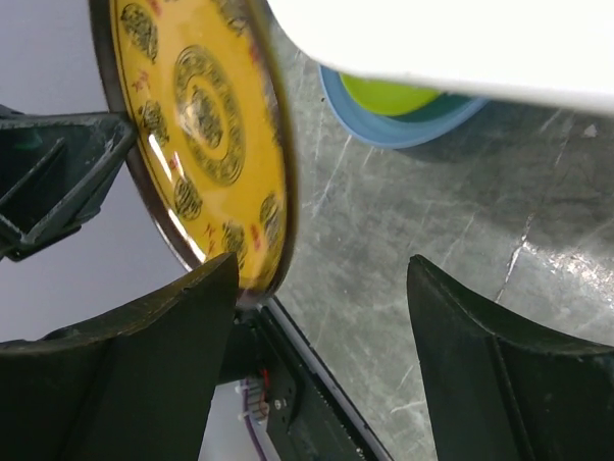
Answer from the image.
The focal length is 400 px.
[request] If this image were displayed mirrored, would the part of the yellow patterned plate @ (187, 60) show up on the left or right half? Format: JSON
[reply] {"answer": "right"}
[request] If the blue plate @ (424, 124) were slid straight up to the top edge of the photo, would it still be in the right half? Format: JSON
[reply] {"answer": "yes"}
